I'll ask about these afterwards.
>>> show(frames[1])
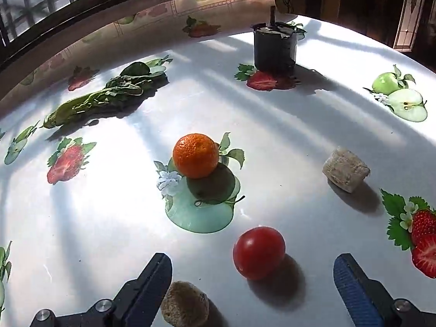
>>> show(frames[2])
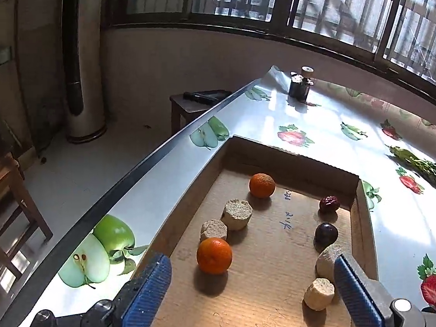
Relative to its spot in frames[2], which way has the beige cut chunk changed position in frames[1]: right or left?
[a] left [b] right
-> b
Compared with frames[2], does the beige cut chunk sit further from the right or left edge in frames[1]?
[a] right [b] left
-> b
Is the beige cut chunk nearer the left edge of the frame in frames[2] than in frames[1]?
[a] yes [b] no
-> a
